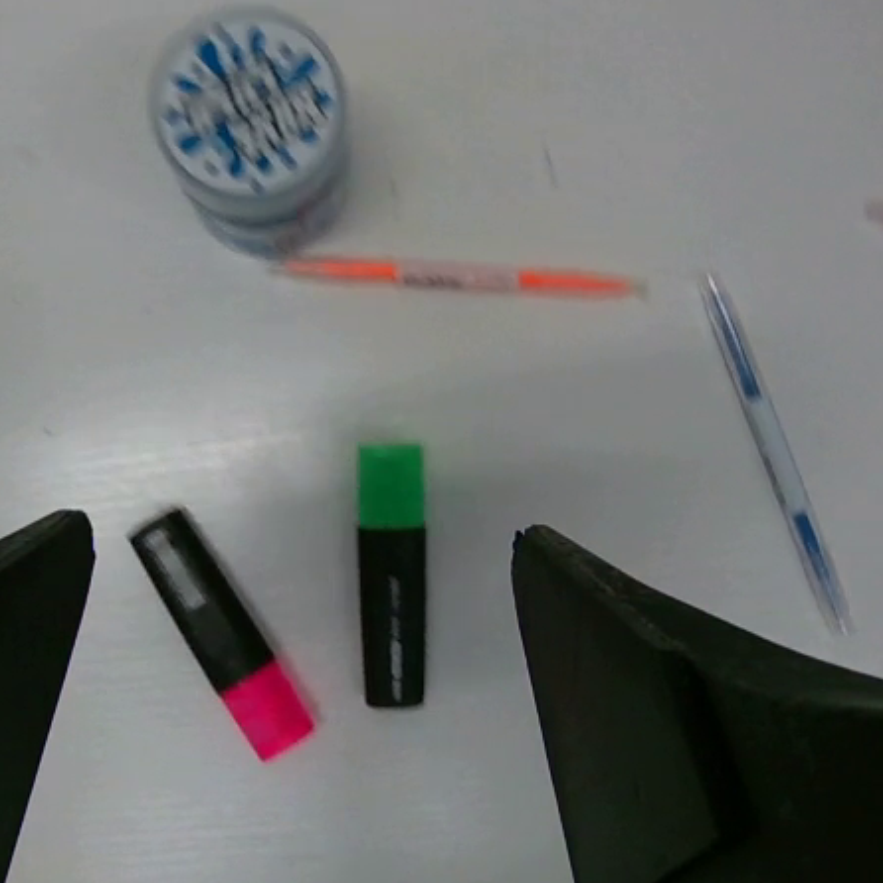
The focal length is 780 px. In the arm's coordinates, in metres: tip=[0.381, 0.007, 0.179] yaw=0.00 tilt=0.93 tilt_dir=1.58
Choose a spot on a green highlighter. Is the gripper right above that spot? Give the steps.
Green highlighter: at (392, 470)
Where the gripper would land: (320, 511)
Gap right in the picture ≈ 0.029 m
Gap up in the picture ≈ 0.016 m
Picture right, in the arm's axes = (cos(yaw), sin(yaw)) = (cos(0.00), sin(0.00)) = (1.000, 0.000)
Picture up, in the arm's axes = (-sin(yaw), cos(yaw)) = (0.000, 1.000)
Move = gap right · picture right + gap up · picture up = 0.029 · (1.000, 0.000) + 0.016 · (0.000, 1.000) = (0.029, 0.016) m
New position = tip + move = (0.381, 0.007) + (0.029, 0.016) = (0.410, 0.023) m
Length of the move = √(0.029² + 0.016²) = 0.033 m
Lined up (within 0.02 m)? 0.033 ≥ 0.02, so no
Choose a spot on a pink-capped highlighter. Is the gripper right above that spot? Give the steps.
Pink-capped highlighter: at (198, 594)
Where the gripper would land: (320, 511)
Gap right in the picture ≈ -0.046 m
Gap up in the picture ≈ -0.033 m
Picture right, in the arm's axes = (cos(yaw), sin(yaw)) = (cos(0.00), sin(0.00)) = (1.000, 0.000)
Picture up, in the arm's axes = (-sin(yaw), cos(yaw)) = (0.000, 1.000)
Move = gap right · picture right + gap up · picture up = -0.046 · (1.000, 0.000) + (-0.033) · (0.000, 1.000) = (-0.046, -0.033) m
New position = tip + move = (0.381, 0.007) + (-0.046, -0.033) = (0.335, -0.026) m
Length of the move = √((-0.046)² + (-0.033)²) = 0.057 m
Lined up (within 0.02 m)? 0.057 ≥ 0.02, so no
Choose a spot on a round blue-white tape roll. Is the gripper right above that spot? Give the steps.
Round blue-white tape roll: at (246, 99)
Where the gripper would land: (320, 511)
Gap right in the picture ≈ -0.023 m
Gap up in the picture ≈ 0.133 m
Picture right, in the arm's axes = (cos(yaw), sin(yaw)) = (cos(0.00), sin(0.00)) = (1.000, 0.000)
Picture up, in the arm's axes = (-sin(yaw), cos(yaw)) = (0.000, 1.000)
Move = gap right · picture right + gap up · picture up = -0.023 · (1.000, 0.000) + 0.133 · (0.000, 1.000) = (-0.023, 0.133) m
New position = tip + move = (0.381, 0.007) + (-0.023, 0.133) = (0.358, 0.140) m
Length of the move = √((-0.023)² + 0.133²) = 0.135 m
Lined up (within 0.02 m)? 0.135 ≥ 0.02, so no
